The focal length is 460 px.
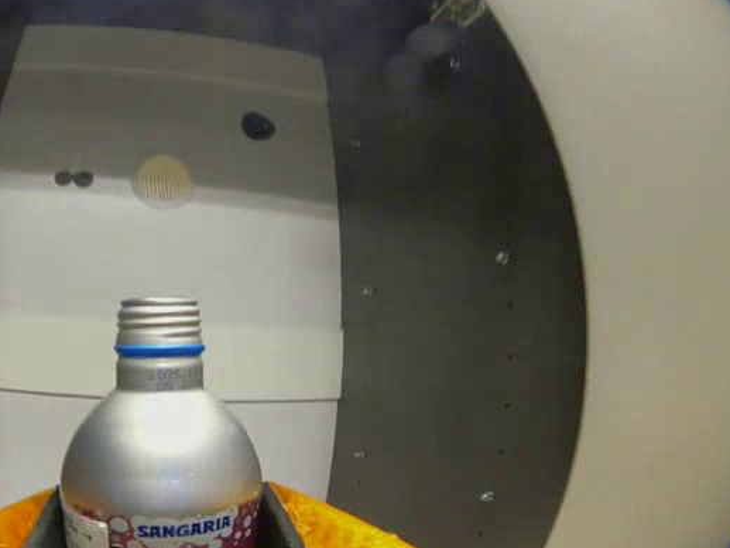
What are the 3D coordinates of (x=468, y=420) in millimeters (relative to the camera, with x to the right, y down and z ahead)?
(72, 99, 270)

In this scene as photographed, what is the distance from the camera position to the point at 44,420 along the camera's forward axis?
25.8cm

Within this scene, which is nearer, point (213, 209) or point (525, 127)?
point (525, 127)

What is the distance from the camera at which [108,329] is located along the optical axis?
0.973 ft

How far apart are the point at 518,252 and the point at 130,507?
23.8 centimetres

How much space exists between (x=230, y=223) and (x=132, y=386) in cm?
28.3

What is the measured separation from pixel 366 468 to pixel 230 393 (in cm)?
13.5

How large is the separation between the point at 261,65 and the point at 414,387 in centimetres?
37.8

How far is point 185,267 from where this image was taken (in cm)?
34.0

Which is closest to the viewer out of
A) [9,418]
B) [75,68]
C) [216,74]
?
[9,418]

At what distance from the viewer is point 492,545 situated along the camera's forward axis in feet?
0.717

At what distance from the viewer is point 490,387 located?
25.9 cm

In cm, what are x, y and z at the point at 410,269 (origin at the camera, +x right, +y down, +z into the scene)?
(3.5, -0.4, 34.5)

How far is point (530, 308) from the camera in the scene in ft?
0.804

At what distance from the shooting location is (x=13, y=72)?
28.4 centimetres

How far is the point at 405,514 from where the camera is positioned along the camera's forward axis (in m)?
0.291

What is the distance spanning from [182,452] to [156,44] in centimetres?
44.2

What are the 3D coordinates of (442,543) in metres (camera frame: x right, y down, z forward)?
(0.072, 0.192, 0.251)

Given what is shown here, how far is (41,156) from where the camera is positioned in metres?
0.290

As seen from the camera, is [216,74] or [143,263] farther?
[216,74]

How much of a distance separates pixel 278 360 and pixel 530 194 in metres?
0.248

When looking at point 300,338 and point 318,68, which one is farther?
point 318,68

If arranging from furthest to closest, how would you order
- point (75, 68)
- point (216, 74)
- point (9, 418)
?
point (216, 74) → point (75, 68) → point (9, 418)
